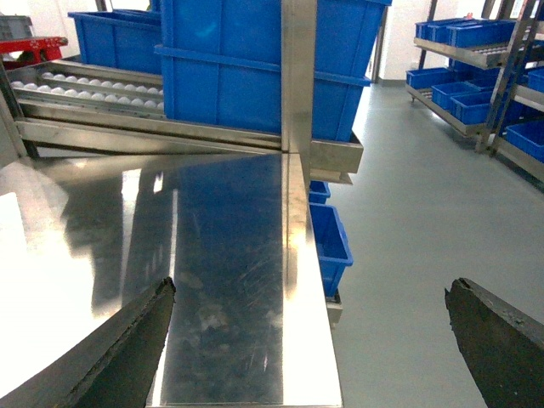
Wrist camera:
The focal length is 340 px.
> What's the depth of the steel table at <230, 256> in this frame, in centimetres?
45 centimetres, roughly.
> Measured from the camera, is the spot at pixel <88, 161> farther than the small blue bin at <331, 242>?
no
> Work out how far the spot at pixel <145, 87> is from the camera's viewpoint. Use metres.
Its depth is about 1.12 metres.
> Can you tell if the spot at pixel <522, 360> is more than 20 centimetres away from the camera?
no
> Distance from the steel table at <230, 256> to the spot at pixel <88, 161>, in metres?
Close to 0.47 metres.
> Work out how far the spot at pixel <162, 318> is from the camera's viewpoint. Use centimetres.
Looks like 10 centimetres.
